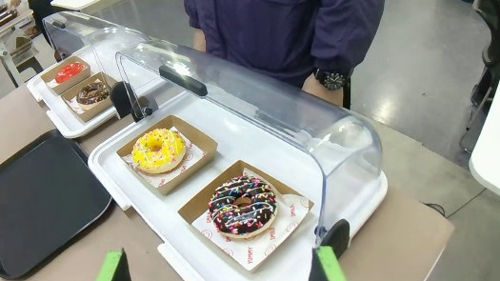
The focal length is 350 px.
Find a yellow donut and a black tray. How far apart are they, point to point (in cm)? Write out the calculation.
Yellow donut: pixel (158, 152), depth ≈ 56.4 cm
Black tray: pixel (41, 199), depth ≈ 62.2 cm
Gap across the image ≈ 25.6 cm
Depth gap = 62.2 - 56.4 = 5.8 cm
Distance = √(gap across the image² + depth gap²) = √(25.6² + 5.8²) = 26.2 cm
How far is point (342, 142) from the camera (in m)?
0.325
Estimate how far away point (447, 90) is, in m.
1.588
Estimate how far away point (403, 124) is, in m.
1.541
